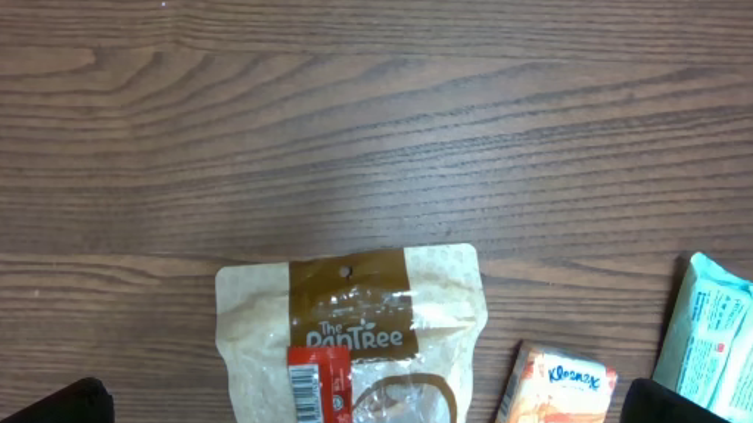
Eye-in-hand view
If the red packet located at x=319, y=366 and the orange kleenex pack were packed in a box in reverse order from how the photo shows them, which side would the orange kleenex pack be on, right or left?
left
For the orange kleenex pack to come late in a sideways sweep across the picture, which side should the sweep start on, right or left?
left
